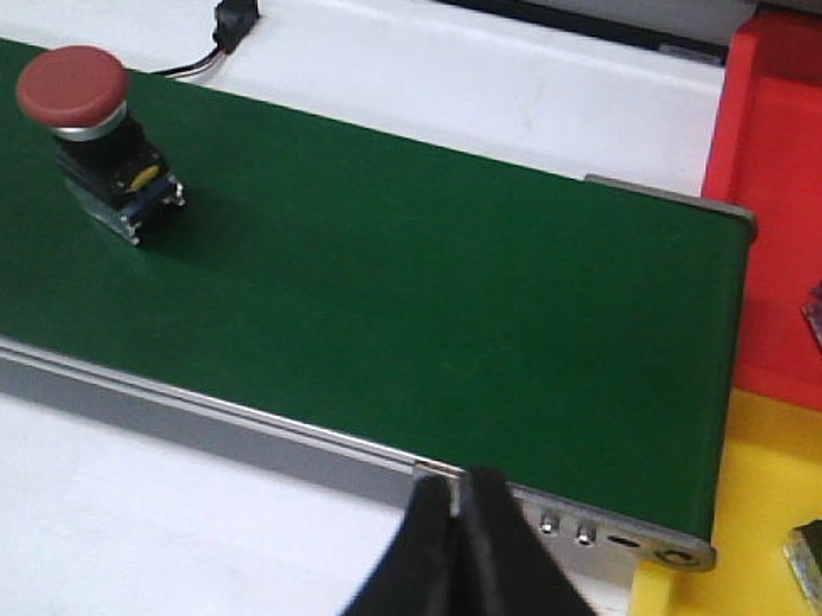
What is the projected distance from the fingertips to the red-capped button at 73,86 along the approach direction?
approx. 20.4 cm
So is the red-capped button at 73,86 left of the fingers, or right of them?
left
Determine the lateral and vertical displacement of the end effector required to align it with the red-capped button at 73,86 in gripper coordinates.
left: 13.8 cm / up: 4.2 cm
